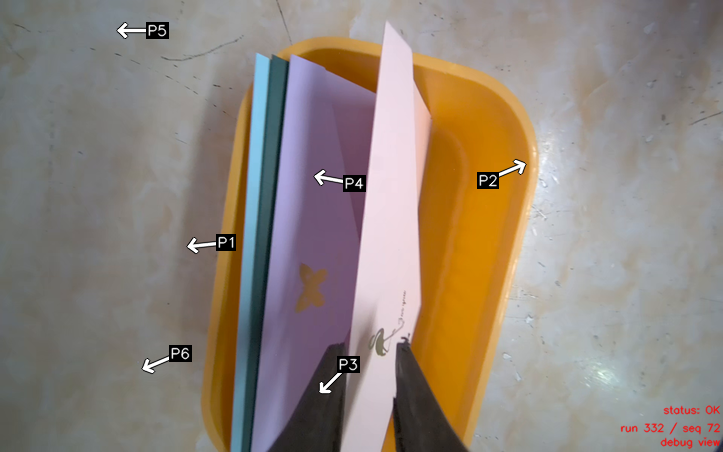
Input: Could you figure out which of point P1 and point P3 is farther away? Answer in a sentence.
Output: Between point P1 and point P3, the object deeper in the scene is point P1.
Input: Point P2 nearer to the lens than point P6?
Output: yes
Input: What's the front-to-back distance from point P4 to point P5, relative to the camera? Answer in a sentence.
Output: Along the optical axis, point P5 lies beyond point P4 by 5.4 centimetres.
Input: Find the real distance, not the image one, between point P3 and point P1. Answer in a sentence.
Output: The 3D distance between point P3 and point P1 comes to 18.7 centimetres.
